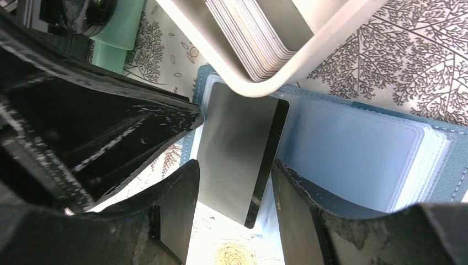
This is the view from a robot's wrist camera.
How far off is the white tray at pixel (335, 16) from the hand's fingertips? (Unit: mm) About 97 mm.
